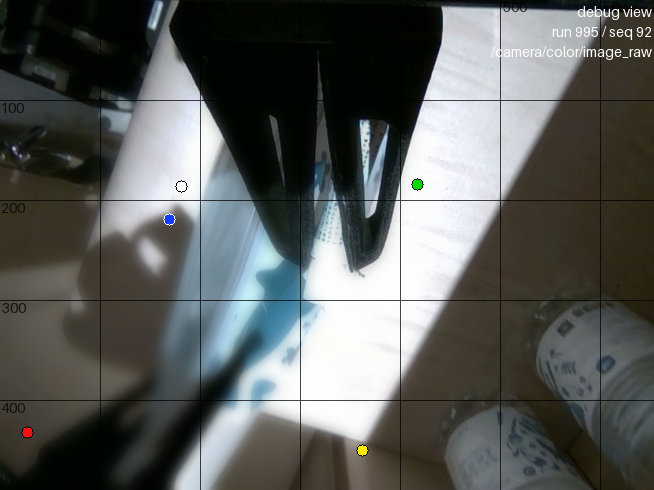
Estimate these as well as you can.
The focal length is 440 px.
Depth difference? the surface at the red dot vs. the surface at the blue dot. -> 953 millimetres
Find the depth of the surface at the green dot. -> 248 millimetres
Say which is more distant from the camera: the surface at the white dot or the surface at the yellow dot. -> the surface at the yellow dot
